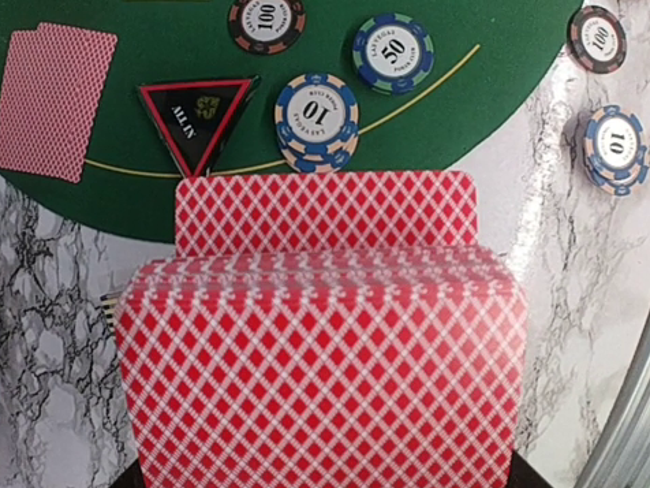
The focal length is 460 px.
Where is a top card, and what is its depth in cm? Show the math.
Position in the image: (327, 208)
Endpoints: (174, 217), (477, 205)
Apparent size = sqrt((477 - 174)^2 + (217 - 205)^2) = 303 px
True size: about 6.3 cm
Distance from the camera = focal length * true size / apparent size = 460 * 6.3 / 303 = 9.6 cm
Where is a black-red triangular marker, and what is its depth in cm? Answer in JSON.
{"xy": [195, 119], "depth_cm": 22.3}
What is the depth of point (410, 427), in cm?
6.5
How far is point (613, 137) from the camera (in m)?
0.206
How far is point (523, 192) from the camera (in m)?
0.229
